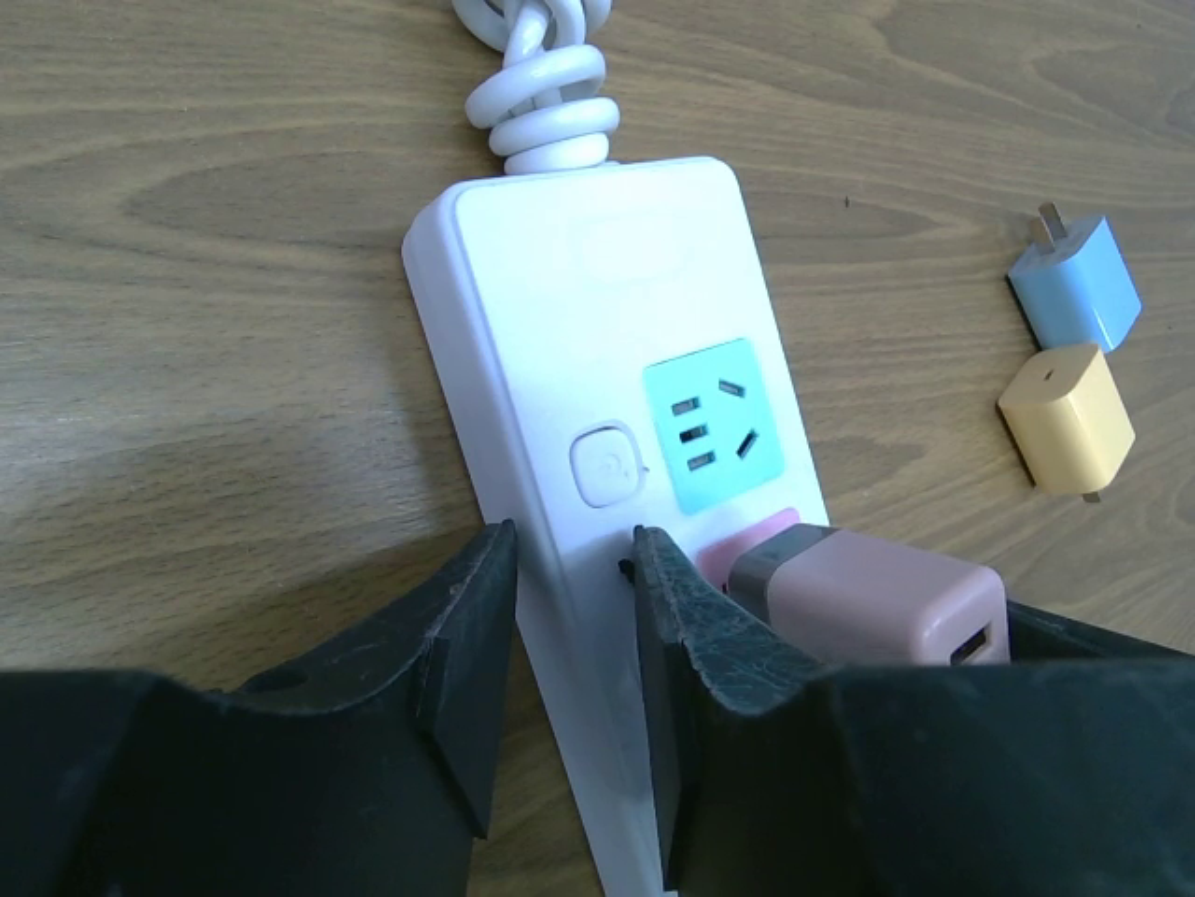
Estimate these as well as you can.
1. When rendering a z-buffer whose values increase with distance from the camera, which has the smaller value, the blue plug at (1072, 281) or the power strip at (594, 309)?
The power strip.
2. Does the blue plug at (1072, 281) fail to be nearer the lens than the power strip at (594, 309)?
Yes.
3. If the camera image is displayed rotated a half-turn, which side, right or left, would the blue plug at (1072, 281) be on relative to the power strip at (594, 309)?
Left.
